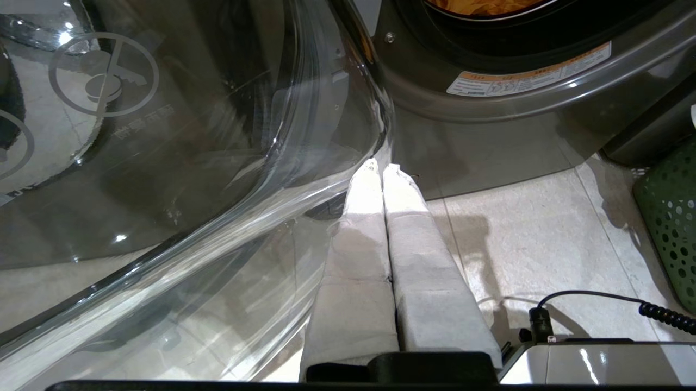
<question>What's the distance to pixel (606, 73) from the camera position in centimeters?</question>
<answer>53.8 cm</answer>
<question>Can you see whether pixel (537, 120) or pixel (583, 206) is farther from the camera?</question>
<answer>pixel (583, 206)</answer>
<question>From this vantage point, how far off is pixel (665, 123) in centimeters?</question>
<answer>71.0 cm</answer>
